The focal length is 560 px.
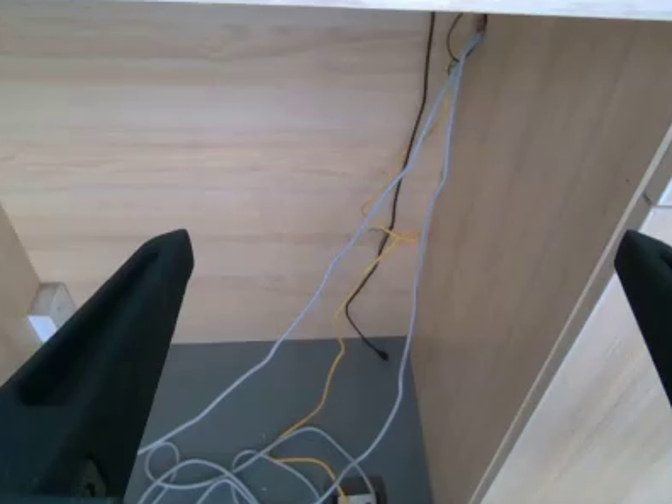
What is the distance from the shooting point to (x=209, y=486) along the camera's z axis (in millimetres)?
1017

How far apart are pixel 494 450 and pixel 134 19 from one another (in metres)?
0.718

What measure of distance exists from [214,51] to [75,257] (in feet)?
1.598

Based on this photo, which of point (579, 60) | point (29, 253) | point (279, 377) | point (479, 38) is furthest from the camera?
point (279, 377)

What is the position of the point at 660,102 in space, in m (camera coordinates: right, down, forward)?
(0.216, -0.099, 0.367)

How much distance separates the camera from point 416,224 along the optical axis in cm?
99.7

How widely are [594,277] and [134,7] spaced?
656 millimetres

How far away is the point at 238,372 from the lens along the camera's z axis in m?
1.168

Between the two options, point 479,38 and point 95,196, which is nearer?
point 479,38

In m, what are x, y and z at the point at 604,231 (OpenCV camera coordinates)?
(0.213, -0.015, 0.436)

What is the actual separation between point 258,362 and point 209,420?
0.151 metres

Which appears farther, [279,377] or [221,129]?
[279,377]

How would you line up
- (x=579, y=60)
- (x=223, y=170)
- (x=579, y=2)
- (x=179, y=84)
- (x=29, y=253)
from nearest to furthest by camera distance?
(x=579, y=2)
(x=579, y=60)
(x=179, y=84)
(x=223, y=170)
(x=29, y=253)

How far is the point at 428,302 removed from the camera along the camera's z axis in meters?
1.015

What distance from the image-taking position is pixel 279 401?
112.2cm

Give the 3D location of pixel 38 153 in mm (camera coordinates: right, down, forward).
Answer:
(-454, -149, 899)

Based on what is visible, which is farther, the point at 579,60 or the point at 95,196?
the point at 95,196

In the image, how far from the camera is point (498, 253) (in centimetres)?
66.7

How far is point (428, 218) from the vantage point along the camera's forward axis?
983mm

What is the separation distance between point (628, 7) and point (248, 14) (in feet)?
1.941

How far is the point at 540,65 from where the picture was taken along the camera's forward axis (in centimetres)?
55.7

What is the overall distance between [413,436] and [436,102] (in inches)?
24.76

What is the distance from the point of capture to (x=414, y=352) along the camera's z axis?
113.8 centimetres
